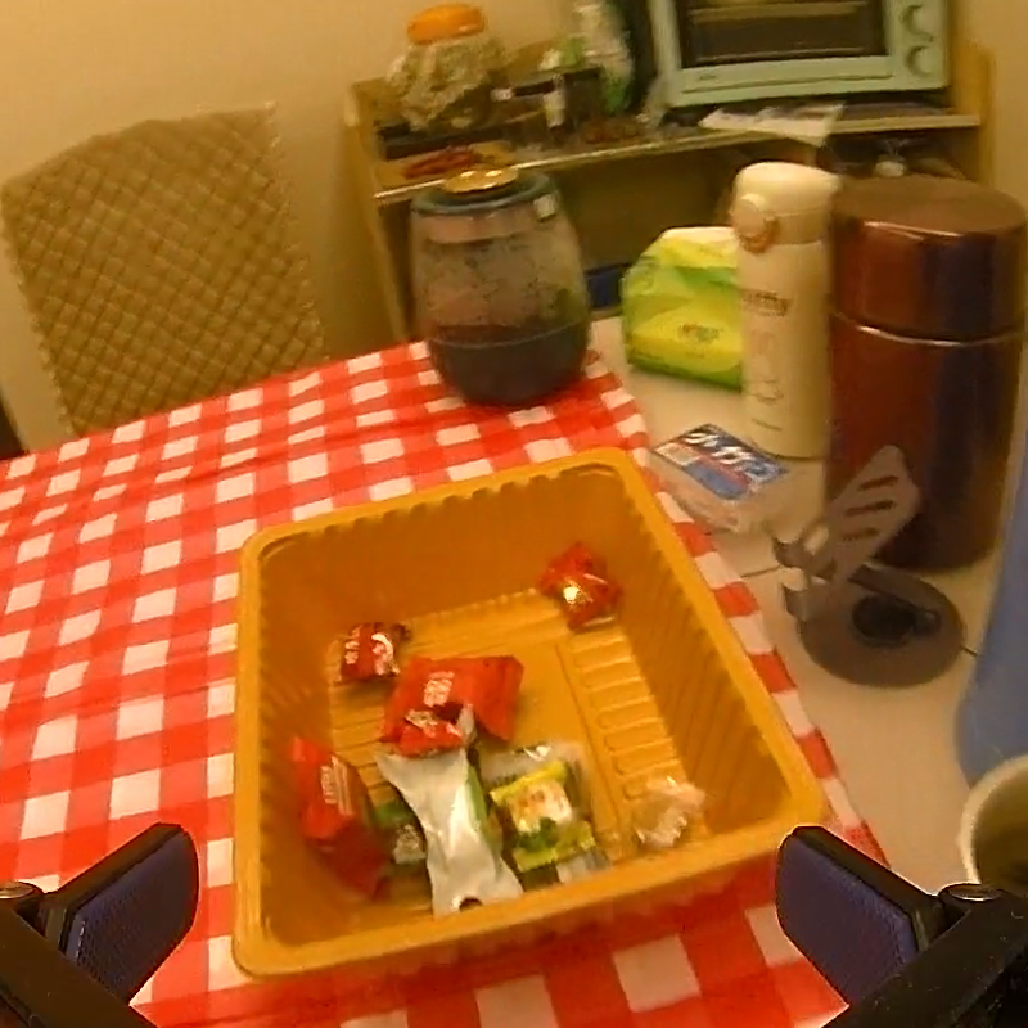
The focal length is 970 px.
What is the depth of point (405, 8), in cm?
128.0
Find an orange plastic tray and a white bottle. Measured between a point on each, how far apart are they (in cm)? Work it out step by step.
Orange plastic tray: pixel (657, 689), depth ~ 45.2 cm
White bottle: pixel (779, 201), depth ~ 49.7 cm
Gap in the image plane ~ 28.4 cm
Depth gap = 49.7 - 45.2 = 4.5 cm
Total distance = sqrt(gap in the image plane**2 + depth gap**2) = sqrt(28.4**2 + 4.5**2) = 28.8 cm
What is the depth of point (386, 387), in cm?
76.8
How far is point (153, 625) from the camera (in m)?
0.572
